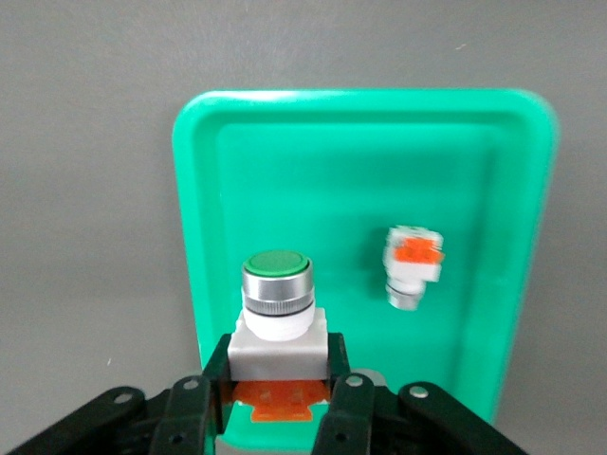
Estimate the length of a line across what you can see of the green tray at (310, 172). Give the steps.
True span ≈ 26.6 cm
Opposite edges: (178, 190), (529, 260)
Span in the image = √((529 - 178)² + (260 - 190)²) = 358 px
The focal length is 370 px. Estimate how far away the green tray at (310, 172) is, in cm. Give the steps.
Distance from the camera = focal length · true span / span in the image = 370 · 26.6 / 358 = 27.5 cm
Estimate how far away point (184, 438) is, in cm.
8.6
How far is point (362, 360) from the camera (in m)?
0.349
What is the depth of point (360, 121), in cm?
27.2
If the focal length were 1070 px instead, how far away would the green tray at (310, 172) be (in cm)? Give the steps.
Distance from the camera = focal length · true span / span in the image = 1070 · 26.6 / 358 = 79.5 cm
